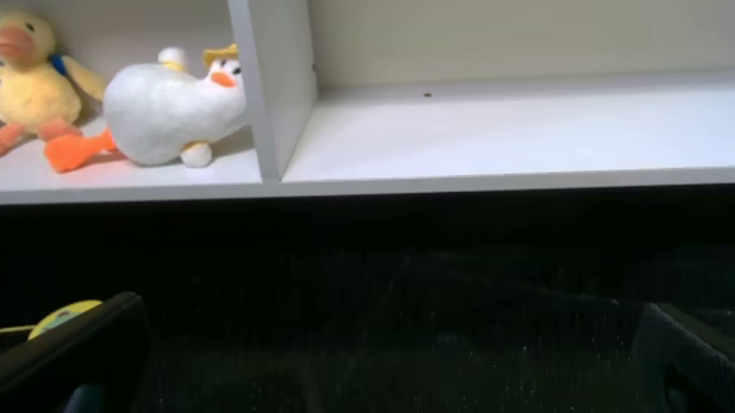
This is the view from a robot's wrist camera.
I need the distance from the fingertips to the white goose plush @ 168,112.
Approximately 27.9 centimetres
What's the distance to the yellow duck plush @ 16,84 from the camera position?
Approximately 40.4 centimetres
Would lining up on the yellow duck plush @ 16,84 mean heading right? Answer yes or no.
No
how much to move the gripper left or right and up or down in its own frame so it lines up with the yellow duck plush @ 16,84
Left: 31.8 centimetres, down: 5.5 centimetres
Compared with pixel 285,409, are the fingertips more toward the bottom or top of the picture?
Top
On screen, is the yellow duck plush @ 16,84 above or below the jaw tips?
Above
